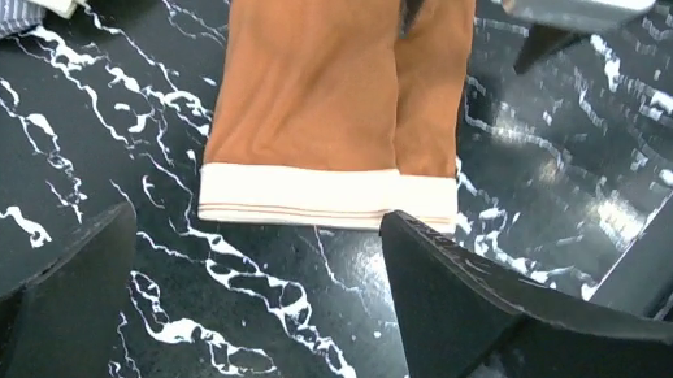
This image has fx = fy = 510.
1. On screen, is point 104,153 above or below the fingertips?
Above.
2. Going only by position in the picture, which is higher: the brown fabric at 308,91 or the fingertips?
The brown fabric at 308,91.
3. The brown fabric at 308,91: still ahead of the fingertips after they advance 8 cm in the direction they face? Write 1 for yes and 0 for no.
1
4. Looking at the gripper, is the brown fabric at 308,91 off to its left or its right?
Right.
